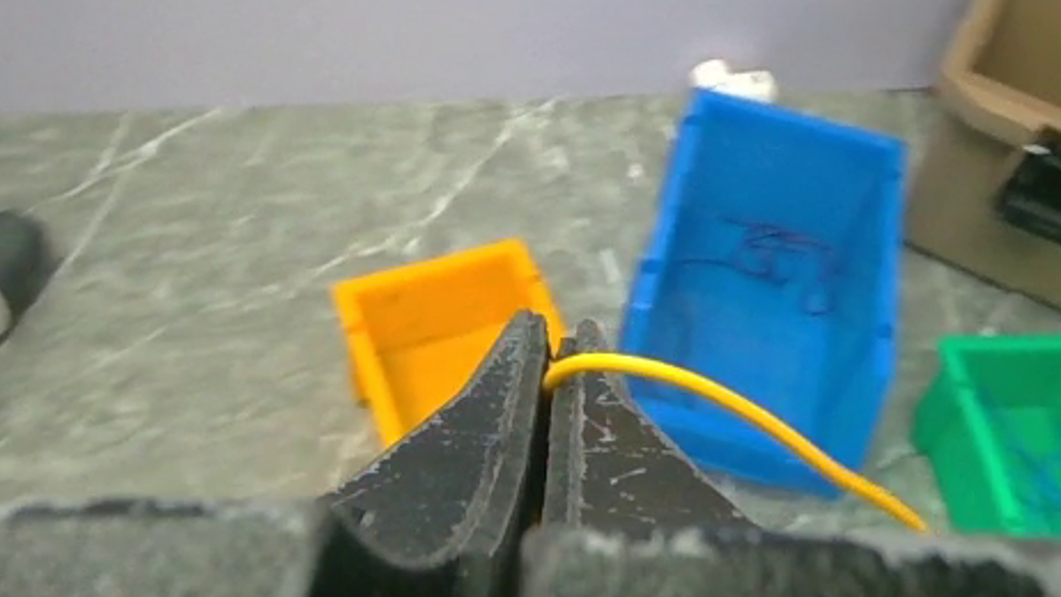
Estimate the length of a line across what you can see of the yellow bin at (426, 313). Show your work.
Physical size ≈ 12.3 cm
Edge pixels: (352, 368), (542, 286)
Apparent size = √((542 - 352)² + (368 - 286)²) = 207 px
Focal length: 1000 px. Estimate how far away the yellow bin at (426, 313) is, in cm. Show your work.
Distance from the camera = focal length · physical size / apparent size = 1000 · 12.3 / 207 = 59.4 cm
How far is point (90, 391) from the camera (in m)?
0.605
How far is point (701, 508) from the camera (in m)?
0.080
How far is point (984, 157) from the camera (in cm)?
67.2
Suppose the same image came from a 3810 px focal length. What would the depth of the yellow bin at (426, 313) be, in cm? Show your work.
Distance from the camera = focal length · physical size / apparent size = 3810 · 12.3 / 207 = 226.4 cm
